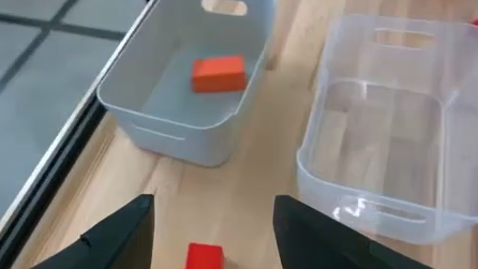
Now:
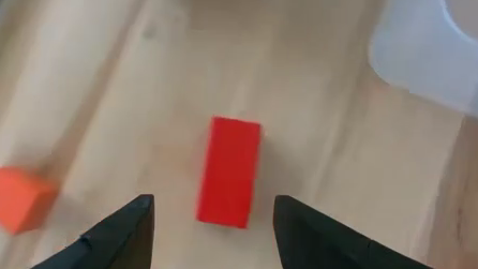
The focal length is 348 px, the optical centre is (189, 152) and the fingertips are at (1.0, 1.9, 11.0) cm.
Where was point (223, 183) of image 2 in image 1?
out of view
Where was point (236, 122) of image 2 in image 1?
[204, 246]
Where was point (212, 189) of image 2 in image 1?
out of view
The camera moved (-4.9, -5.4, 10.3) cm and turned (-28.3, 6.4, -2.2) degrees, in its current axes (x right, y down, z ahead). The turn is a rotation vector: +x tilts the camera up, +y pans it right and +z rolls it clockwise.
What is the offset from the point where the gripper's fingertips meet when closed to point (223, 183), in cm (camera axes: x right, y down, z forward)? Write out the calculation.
Same point in image 1: out of view, so can't triangulate
Depth by eye ≈ 19.7 cm
Right of the camera = (x - centre x) · depth / focal length = (223 - 189) · 19.7 / 348 = 1.9 cm
Down from the camera = (y - centre y) · depth / focal length = (183 - 152) · 19.7 / 348 = 1.8 cm
Offset = (right, down, depth) - fingertips = (1.9, 1.8, 19.7) - (1.0, 1.9, 11.0) = (0.9, -0.1, 8.7) cm
Between the fingers? no
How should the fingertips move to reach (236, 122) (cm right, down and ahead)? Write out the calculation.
Same point in image 1: (204, 246)
Lens distortion: small
Corrected for the turn = (204, 246) rotated by (28.3, -6.4, 2.2) degrees = (164, 70)
Disparity in x = 164 - 236 = -72 px
Pixels from centre = 164 - 189 = -25 px
Depth = (focal length · move right - pixels from centre · move ahead) / disparity = (348 · (-4.9) - (-25) · 10.3) / (-72) = (-1705.2 - (-257.5)) / (-72) = -1447.7 / (-72) = 20.1 cm
Right of the camera = (x - centre x) · depth / focal length = (236 - 189) · 20.1 / 348 = 2.7 cm
Down from the camera = (y - centre y) · depth / focal length = (122 - 152) · 20.1 / 348 = -1.7 cm
Offset = (right, down, depth) - fingertips = (2.7, -1.7, 20.1) - (1.0, 1.9, 11.0) = (1.7, -3.6, 9.1) cm
Between the fingers? no
